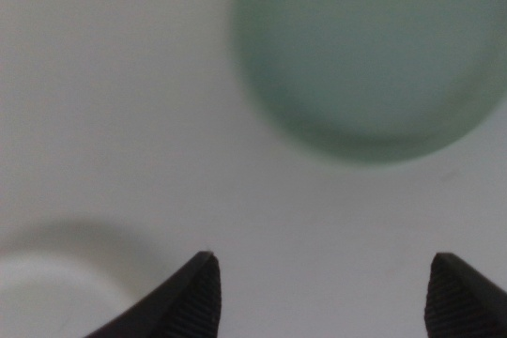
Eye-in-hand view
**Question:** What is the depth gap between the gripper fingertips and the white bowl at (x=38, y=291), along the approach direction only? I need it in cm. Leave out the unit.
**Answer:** 14

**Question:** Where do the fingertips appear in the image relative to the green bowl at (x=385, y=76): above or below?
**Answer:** below

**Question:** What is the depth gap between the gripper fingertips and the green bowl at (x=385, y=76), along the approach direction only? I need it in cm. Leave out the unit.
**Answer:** 19

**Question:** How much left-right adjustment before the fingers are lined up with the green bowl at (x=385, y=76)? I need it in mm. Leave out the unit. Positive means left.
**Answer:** -49

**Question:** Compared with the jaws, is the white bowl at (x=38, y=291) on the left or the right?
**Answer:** left

